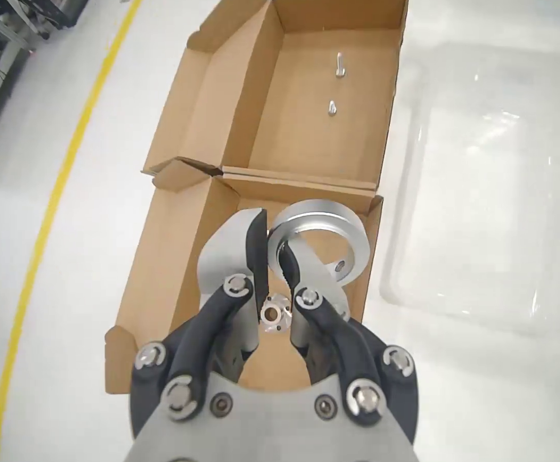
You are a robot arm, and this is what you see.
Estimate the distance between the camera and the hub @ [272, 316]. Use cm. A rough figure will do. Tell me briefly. From the lens, the hub @ [272, 316] is about 34 cm away.
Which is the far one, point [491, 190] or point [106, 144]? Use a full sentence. Looking at point [491, 190] and point [106, 144], the one further back is point [106, 144].
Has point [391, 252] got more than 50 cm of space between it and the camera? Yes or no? no
